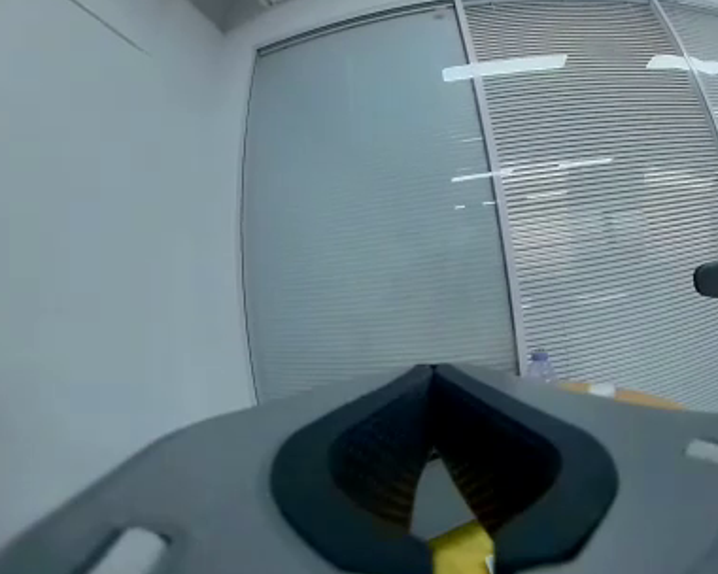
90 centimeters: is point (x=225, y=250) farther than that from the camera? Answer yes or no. yes
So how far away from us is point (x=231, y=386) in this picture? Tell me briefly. From where the picture was taken, point (x=231, y=386) is about 127.5 centimeters away.
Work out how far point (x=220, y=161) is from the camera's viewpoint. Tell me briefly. Measured from the camera, point (x=220, y=161) is 128.2 centimeters away.
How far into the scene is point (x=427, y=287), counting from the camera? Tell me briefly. Point (x=427, y=287) appears at a camera distance of 100.5 centimeters.
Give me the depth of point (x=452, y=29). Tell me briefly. Relative to the camera, point (x=452, y=29) sits at a depth of 90.9 centimeters.
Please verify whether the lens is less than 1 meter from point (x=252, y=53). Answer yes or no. no
